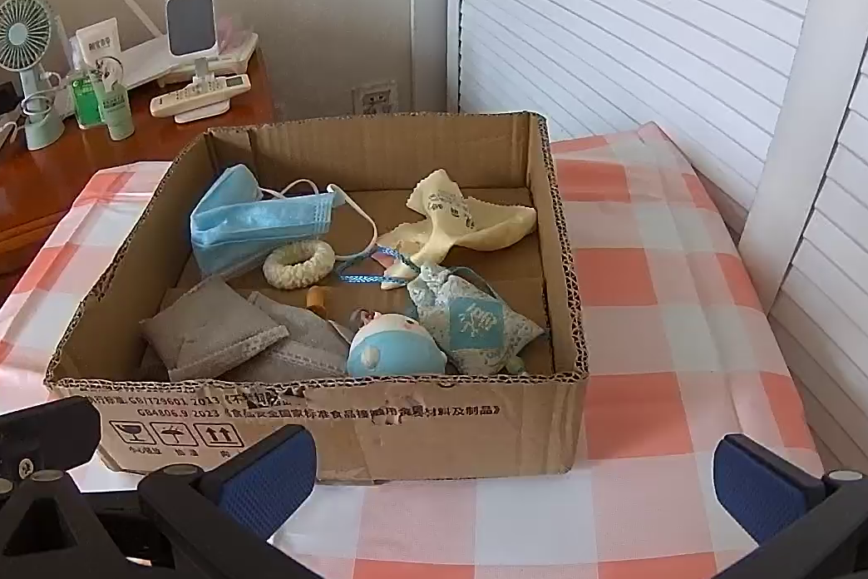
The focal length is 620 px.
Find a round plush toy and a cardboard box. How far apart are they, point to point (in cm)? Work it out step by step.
Round plush toy: pixel (392, 345), depth ≈ 27.8 cm
Cardboard box: pixel (443, 424), depth ≈ 25.5 cm
Gap across the image ≈ 4.0 cm
Depth gap = 27.8 − 25.5 = 2.3 cm
Straight-line distance = √(gap across the image² + depth gap²) = √(4.0² + 2.3²) = 4.6 cm
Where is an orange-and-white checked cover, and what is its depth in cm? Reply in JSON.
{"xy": [687, 368], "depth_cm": 34.9}
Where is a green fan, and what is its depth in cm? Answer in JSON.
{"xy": [22, 22], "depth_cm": 55.6}
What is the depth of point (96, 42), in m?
0.57
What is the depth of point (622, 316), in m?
0.38
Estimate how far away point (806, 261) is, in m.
0.40
